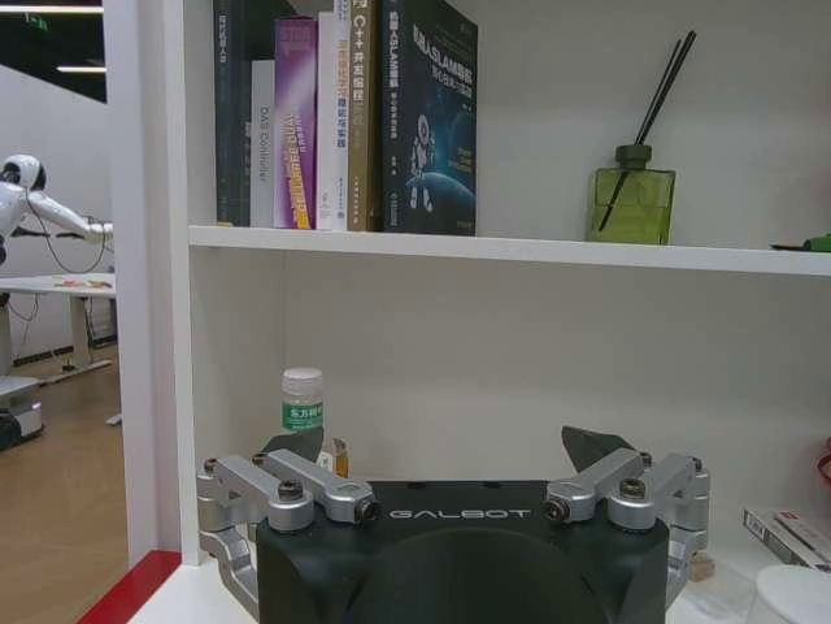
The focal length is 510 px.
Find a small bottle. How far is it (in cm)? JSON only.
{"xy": [632, 194], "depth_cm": 58.4}
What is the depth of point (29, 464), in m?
2.245
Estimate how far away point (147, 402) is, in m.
0.739
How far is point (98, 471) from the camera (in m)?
2.215
